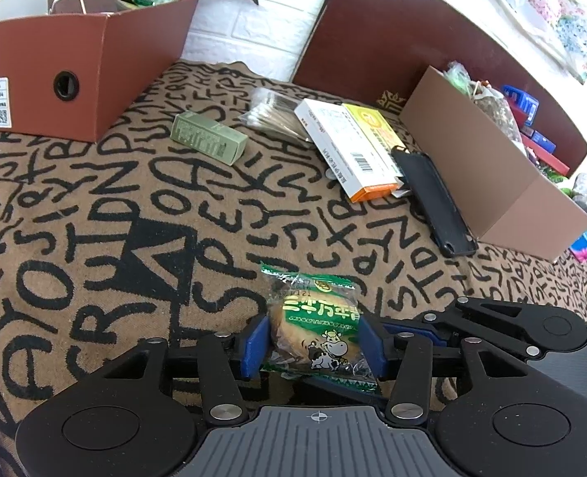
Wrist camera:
<question>Which is nearer to the camera, would you say: the surface at [487, 424] or the black phone case? Answer in JSON.</question>
<answer>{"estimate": "surface at [487, 424]"}</answer>
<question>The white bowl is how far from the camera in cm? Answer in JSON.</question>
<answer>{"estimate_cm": null}</answer>
<question>Locate a green carton and estimate the distance from the camera (cm). Answer in JSON.</question>
<answer>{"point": [208, 137], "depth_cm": 23.5}</answer>
<question>Give the pixel coordinates of a green snack packet. Answer in JSON.</question>
<answer>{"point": [319, 327]}</answer>
